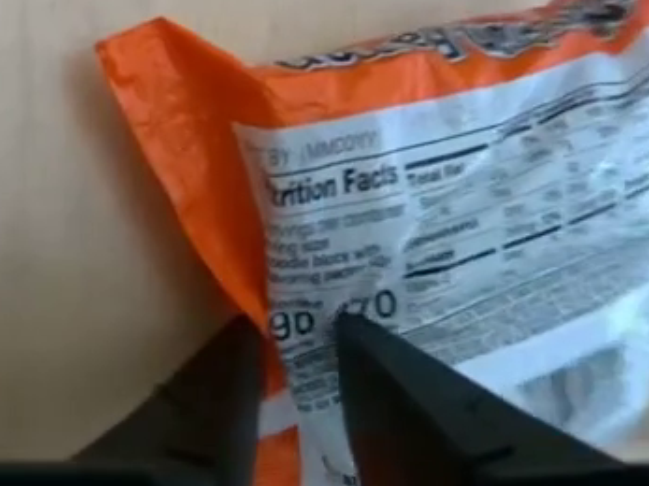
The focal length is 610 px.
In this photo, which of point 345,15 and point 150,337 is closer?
point 150,337

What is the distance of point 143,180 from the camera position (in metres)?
0.100

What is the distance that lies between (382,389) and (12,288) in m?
0.056

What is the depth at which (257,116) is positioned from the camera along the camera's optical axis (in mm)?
92

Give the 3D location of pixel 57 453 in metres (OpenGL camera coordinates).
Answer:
(-0.044, -0.035, -0.094)

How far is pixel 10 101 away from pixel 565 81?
4.02 inches

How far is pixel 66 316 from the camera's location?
3.66 inches

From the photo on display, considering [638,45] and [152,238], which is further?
[638,45]

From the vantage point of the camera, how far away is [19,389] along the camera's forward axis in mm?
88

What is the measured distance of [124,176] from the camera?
0.098m

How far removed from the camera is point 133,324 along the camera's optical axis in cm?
10.2

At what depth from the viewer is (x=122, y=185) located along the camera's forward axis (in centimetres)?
9.8

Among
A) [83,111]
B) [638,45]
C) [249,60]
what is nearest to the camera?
[83,111]

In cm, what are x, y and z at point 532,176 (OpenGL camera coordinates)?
(3.8, 1.3, -12.0)

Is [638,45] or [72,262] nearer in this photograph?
[72,262]

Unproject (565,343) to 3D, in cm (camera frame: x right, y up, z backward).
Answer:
(4.6, -2.0, -12.6)

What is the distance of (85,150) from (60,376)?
0.037 meters

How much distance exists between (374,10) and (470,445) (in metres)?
0.104

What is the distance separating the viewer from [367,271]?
0.100 meters

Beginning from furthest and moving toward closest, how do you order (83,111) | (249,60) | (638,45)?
1. (638,45)
2. (249,60)
3. (83,111)

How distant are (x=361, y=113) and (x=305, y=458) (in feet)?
0.185

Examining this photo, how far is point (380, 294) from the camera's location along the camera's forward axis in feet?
0.336

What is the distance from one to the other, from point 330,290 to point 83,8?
0.059 metres
